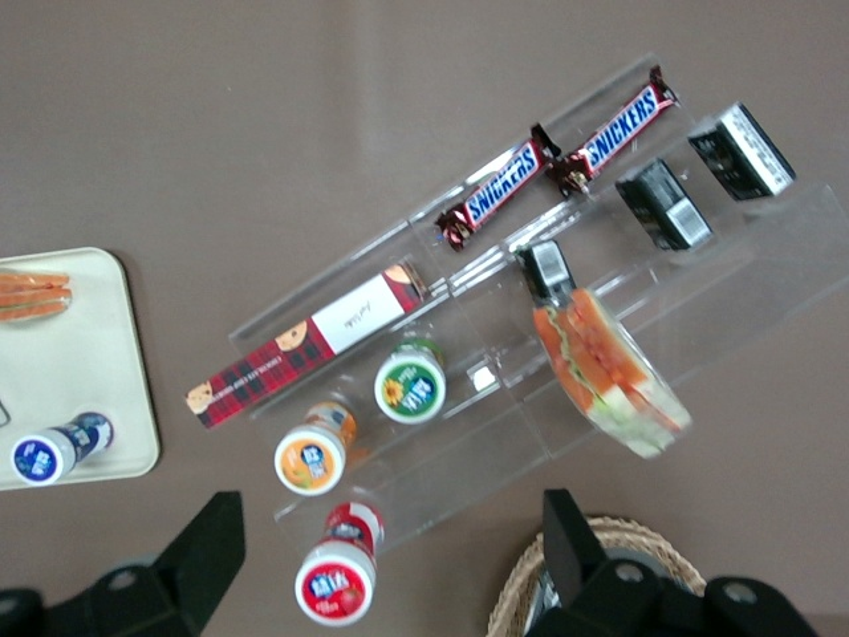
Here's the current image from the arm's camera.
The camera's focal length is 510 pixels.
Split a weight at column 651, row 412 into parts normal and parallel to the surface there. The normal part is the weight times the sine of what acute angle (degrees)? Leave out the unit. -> 47
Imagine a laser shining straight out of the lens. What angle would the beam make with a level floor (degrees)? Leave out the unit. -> 82
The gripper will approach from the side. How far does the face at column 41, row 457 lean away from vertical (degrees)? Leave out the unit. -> 88
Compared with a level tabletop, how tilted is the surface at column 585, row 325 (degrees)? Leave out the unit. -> 64
